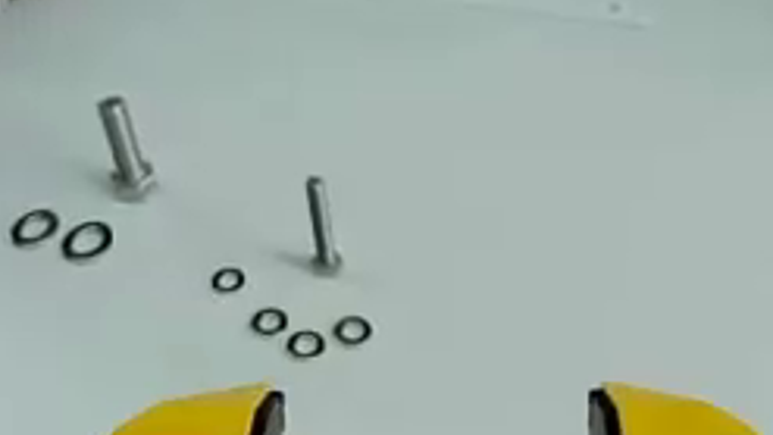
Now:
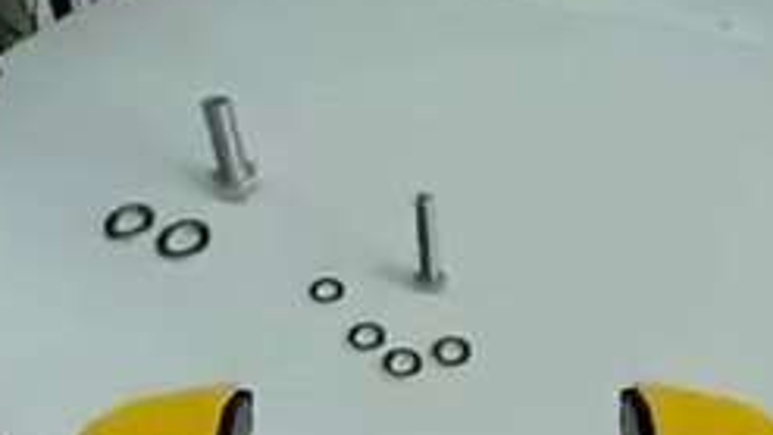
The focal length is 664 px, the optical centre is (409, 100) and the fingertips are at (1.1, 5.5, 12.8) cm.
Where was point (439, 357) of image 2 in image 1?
[341, 337]
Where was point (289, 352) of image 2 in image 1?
[195, 342]
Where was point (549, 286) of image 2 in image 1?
[447, 264]
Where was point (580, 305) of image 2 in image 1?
[480, 281]
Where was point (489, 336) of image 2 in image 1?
[390, 315]
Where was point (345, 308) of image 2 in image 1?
[247, 296]
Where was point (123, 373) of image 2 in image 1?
[38, 379]
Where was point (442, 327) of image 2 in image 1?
[342, 308]
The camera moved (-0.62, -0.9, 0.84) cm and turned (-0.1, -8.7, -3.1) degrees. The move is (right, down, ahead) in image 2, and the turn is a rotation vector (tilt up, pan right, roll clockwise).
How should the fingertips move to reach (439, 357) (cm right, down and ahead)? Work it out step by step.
Match in image 1: (341, 337)
Lens distortion: too large to triangulate
Depth by eye ≈ 31.2 cm
Right of the camera ≈ 1.5 cm
Down from the camera ≈ 12.8 cm
Offset = (right, down, depth) - fingertips = (1.5, 12.8, 31.2) - (1.1, 5.5, 12.8) = (0.4, 7.3, 18.4) cm
Between the fingers? no
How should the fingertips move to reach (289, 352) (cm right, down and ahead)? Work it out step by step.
Match in image 1: (195, 342)
Lens distortion: too large to triangulate
Depth by eye ≈ 31.9 cm
Right of the camera ≈ -6.1 cm
Down from the camera ≈ 12.9 cm
Offset = (right, down, depth) - fingertips = (-6.1, 12.9, 31.9) - (1.1, 5.5, 12.8) = (-7.2, 7.4, 19.1) cm
Between the fingers? no
